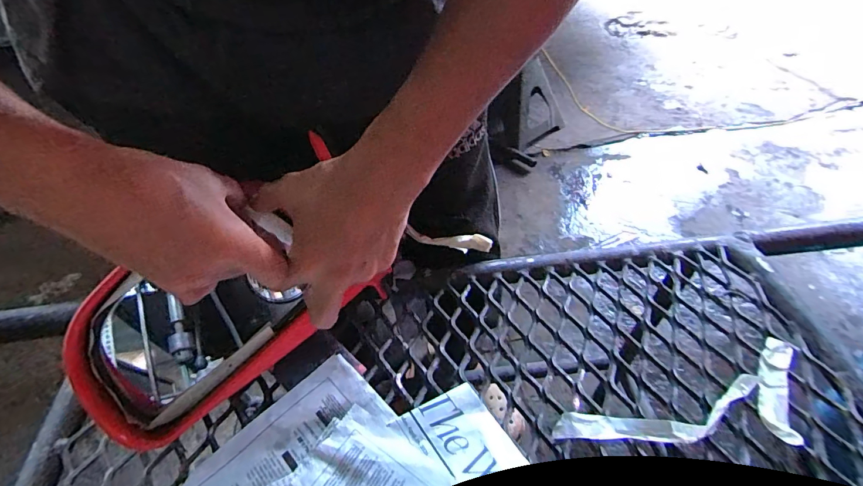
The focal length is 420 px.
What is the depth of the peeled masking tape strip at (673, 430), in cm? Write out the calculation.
Opposite edges: (552, 434), (803, 437)
Real size ≈ 19.0 cm
Size in pixels = √((803 - 552)² + (437 - 434)²) = 251 px
Distance from the camera = focal length × real size / size in pixels = 420 × 19.0 / 251 = 31.8 cm
